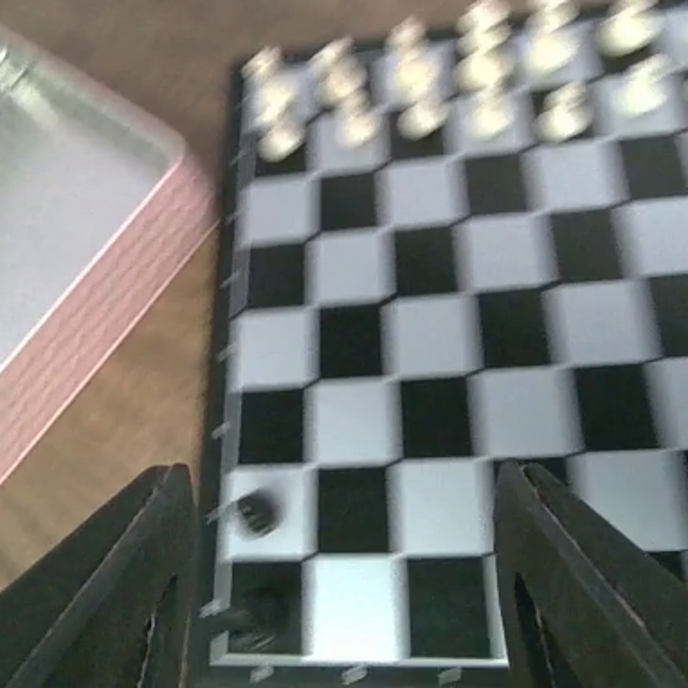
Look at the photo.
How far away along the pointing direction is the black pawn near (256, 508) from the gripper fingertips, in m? 0.120 metres.
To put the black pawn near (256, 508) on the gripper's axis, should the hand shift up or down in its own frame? Down.
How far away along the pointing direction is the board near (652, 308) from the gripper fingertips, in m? 0.156 metres.
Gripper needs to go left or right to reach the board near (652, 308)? Right.
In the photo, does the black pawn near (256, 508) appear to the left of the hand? Yes.
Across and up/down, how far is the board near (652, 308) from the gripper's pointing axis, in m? 0.115 metres to the right, 0.056 metres down.
